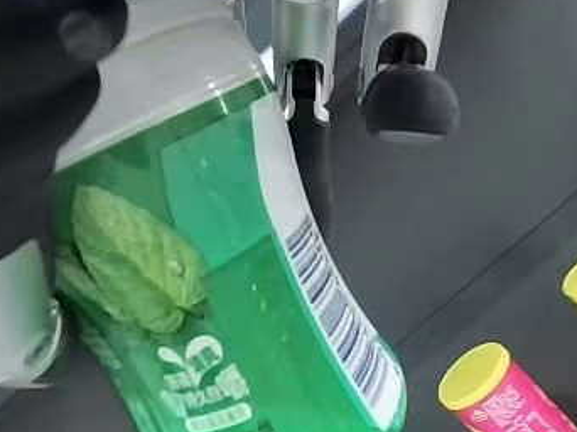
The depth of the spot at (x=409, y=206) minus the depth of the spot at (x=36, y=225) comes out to 0.567 metres.
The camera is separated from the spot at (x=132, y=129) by 0.081 metres.
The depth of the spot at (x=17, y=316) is 0.080 metres.
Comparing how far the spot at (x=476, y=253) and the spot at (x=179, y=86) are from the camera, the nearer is the spot at (x=179, y=86).
